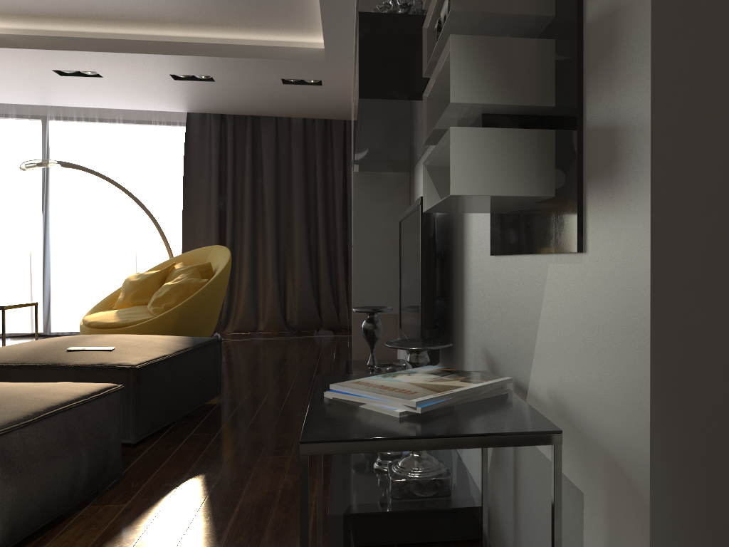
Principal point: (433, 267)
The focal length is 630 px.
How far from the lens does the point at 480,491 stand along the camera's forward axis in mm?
2034

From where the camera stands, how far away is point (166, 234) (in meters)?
7.40

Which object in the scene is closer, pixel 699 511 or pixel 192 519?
pixel 699 511

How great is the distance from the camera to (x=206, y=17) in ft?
15.5

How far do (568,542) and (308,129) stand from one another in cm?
680

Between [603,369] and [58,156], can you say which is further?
[58,156]

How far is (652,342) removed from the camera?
0.89m

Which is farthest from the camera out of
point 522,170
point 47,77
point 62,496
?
point 47,77

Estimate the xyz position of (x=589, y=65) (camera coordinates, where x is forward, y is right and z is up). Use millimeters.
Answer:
(1105, 276, 355)

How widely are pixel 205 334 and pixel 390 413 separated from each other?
4.40 metres

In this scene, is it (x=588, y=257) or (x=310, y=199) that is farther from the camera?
(x=310, y=199)

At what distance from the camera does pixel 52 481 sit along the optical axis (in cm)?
193

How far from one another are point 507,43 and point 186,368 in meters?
2.73

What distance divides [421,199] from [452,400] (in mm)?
1300

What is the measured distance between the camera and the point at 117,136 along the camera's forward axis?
723 centimetres

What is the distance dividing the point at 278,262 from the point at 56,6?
11.5 feet

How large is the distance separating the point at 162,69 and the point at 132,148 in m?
2.25

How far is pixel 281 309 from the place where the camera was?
7482 millimetres

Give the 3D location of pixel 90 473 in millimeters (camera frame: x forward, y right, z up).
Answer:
(2138, -1173, -706)

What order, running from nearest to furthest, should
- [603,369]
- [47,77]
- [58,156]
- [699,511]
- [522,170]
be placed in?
1. [699,511]
2. [603,369]
3. [522,170]
4. [47,77]
5. [58,156]

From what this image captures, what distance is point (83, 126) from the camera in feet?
23.5

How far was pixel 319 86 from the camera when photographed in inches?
233

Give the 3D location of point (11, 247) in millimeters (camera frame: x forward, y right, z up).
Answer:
(6964, -4688, 220)
